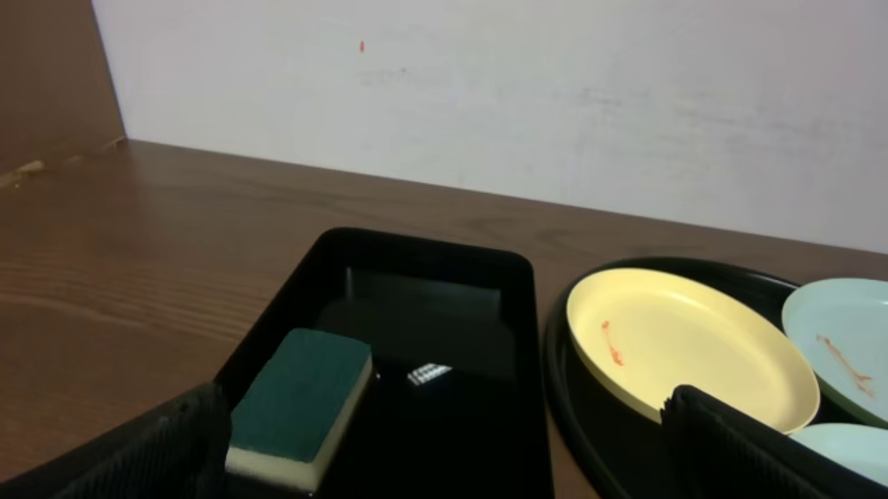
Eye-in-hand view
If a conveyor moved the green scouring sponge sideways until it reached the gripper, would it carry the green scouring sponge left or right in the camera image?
right
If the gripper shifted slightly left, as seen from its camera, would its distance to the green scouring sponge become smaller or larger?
smaller
